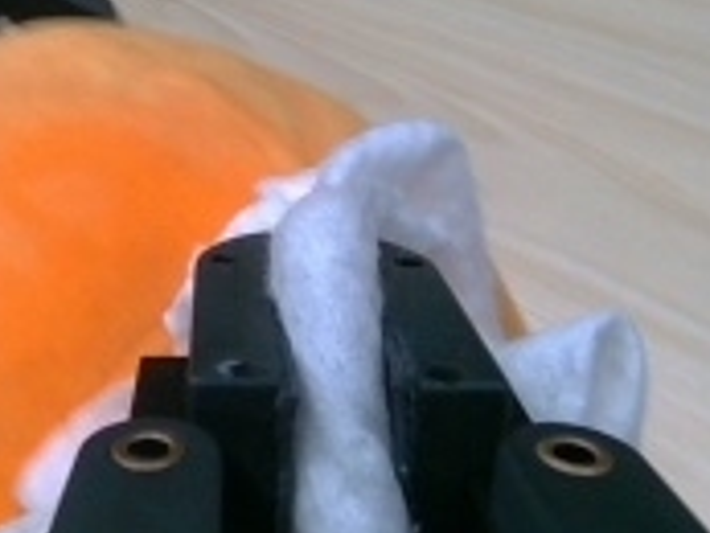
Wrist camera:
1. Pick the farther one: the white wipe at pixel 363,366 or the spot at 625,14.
spot at 625,14
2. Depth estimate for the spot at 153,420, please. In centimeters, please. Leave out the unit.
7.2
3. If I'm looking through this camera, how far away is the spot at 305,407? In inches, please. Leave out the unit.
3.3
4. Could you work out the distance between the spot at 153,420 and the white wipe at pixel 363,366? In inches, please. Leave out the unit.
0.9
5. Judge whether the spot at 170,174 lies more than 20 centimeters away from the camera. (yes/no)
No.
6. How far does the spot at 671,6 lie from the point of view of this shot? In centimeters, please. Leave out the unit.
29.6
